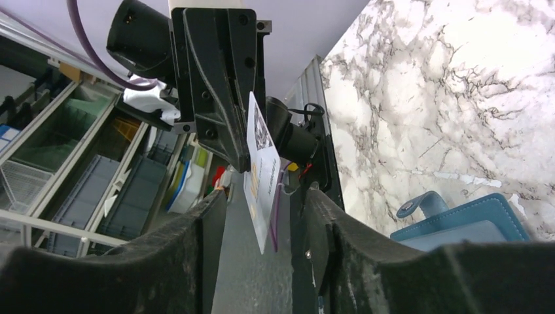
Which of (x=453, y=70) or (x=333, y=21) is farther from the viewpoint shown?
(x=333, y=21)

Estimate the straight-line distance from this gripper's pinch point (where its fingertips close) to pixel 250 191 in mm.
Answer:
35

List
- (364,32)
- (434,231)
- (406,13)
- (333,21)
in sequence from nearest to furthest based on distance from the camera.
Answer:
(434,231) → (406,13) → (364,32) → (333,21)

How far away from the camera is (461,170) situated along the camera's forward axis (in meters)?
0.261

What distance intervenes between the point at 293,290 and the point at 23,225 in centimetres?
196.0

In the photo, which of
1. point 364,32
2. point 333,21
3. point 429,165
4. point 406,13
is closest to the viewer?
point 429,165

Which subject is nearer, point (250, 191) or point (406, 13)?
point (250, 191)

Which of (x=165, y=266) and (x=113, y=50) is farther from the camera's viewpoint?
(x=113, y=50)

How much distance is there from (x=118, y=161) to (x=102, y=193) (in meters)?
0.324

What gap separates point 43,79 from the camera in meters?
2.348

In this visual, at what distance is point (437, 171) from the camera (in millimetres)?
282

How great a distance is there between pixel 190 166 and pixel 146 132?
53.1cm

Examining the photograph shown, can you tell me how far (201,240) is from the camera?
97 millimetres

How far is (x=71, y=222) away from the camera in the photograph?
5.850 ft

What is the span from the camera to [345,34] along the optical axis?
59.7cm

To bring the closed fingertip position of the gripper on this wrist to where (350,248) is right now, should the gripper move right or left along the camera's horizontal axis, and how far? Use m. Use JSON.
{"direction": "right", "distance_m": 0.025}

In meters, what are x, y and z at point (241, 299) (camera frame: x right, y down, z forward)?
(-0.074, 0.274, 0.550)

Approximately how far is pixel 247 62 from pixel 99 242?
197.5 cm

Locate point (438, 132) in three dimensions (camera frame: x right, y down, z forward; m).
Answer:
(0.169, -0.028, 0.299)

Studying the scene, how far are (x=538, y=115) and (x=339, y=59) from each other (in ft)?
1.310

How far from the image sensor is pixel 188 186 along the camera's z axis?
7.380 feet

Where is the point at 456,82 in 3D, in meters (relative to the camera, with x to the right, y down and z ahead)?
(0.190, -0.082, 0.302)

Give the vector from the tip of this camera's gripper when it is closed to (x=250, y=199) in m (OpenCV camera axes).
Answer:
(-0.012, 0.008, 0.035)

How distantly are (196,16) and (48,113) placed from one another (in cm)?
259.5

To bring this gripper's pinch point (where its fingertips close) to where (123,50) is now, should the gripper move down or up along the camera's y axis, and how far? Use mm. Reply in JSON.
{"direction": "up", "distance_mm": 119}

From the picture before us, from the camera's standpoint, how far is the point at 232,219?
793 millimetres

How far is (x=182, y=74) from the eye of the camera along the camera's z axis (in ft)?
0.714
